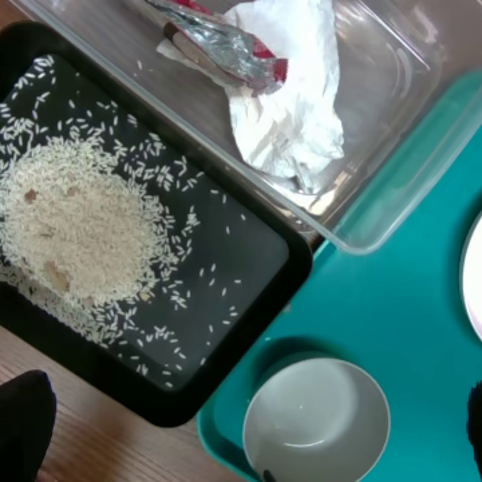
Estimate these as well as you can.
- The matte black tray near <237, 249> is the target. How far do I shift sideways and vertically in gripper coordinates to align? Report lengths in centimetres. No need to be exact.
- 2cm left, then 9cm down
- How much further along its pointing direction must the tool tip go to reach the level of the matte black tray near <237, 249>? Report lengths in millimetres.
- 252mm
